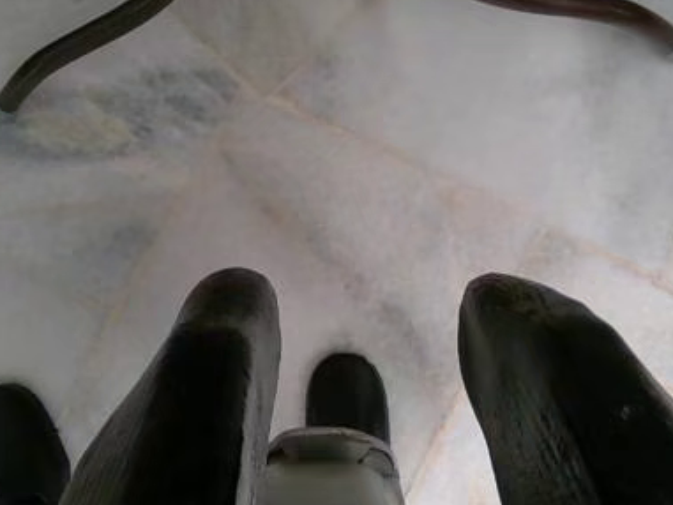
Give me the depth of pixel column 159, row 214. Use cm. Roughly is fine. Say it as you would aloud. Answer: Sixty-seven centimetres.
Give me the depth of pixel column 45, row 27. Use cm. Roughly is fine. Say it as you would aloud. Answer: Sixty-nine centimetres.
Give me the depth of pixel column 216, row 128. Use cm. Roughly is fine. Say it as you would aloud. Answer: Sixty-seven centimetres.
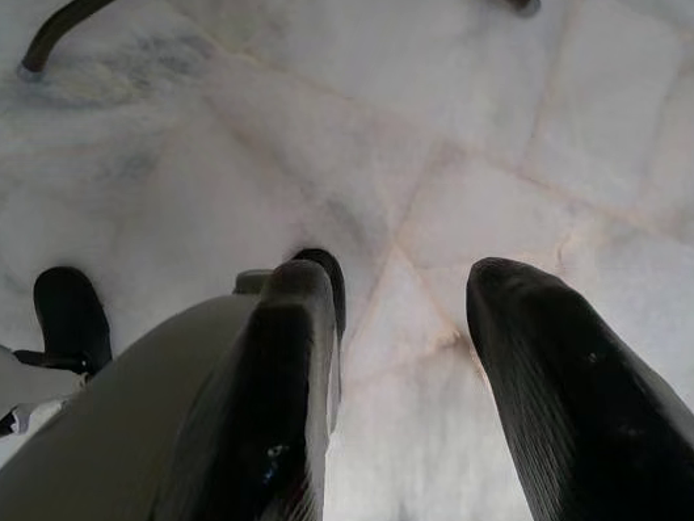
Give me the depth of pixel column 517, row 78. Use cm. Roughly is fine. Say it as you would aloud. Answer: Sixty-six centimetres.
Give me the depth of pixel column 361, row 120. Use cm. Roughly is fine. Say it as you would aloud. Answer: Sixty-six centimetres.
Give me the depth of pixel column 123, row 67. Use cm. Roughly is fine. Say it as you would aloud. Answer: Sixty-six centimetres.
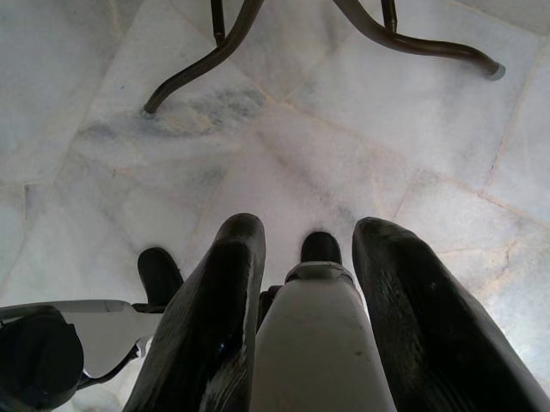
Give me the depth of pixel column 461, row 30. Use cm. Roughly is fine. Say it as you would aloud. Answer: Sixty-two centimetres.
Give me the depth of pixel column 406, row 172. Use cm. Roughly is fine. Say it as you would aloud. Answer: Sixty-two centimetres.
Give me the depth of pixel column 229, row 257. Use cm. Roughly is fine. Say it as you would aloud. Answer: Seven centimetres.
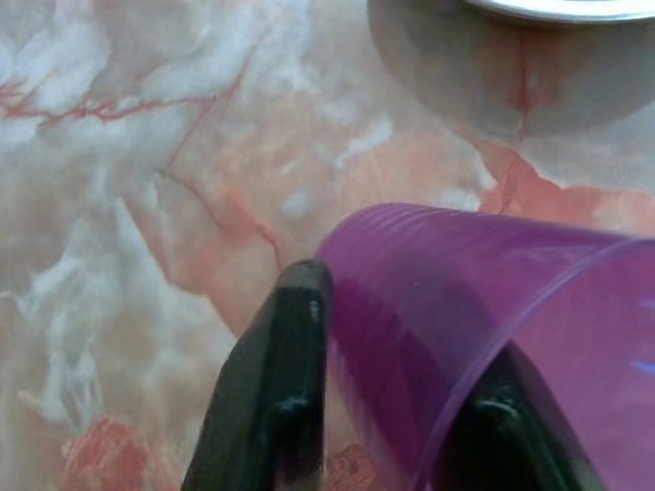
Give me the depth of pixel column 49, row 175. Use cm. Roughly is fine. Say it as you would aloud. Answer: Twenty-two centimetres.
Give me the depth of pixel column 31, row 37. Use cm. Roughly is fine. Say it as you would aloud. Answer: Twenty-four centimetres.
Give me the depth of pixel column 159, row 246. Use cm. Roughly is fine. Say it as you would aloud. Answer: Nineteen centimetres.
